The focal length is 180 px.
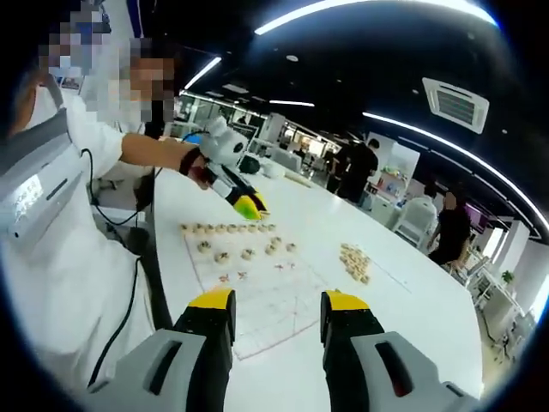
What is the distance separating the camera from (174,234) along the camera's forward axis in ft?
1.095

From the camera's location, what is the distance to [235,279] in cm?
29.5

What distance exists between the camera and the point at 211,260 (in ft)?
1.033

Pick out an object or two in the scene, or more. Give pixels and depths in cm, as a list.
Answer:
- chessboard (283, 302): 28.1 cm

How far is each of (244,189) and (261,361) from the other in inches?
11.45

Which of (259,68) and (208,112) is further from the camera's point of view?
(208,112)

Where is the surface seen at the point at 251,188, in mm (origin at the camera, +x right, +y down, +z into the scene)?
(-50, -38, 345)

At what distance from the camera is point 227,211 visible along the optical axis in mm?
517

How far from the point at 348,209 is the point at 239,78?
15.704 feet

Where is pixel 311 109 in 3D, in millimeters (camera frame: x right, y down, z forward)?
(999, -2901, 4720)

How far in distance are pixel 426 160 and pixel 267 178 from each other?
17.746 feet

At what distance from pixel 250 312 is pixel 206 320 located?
0.203 metres

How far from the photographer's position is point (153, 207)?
0.390 metres

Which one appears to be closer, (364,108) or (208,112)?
(364,108)

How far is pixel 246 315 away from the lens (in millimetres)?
234

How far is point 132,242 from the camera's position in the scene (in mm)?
342

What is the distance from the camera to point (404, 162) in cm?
337.8

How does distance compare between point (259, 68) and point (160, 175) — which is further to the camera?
point (259, 68)
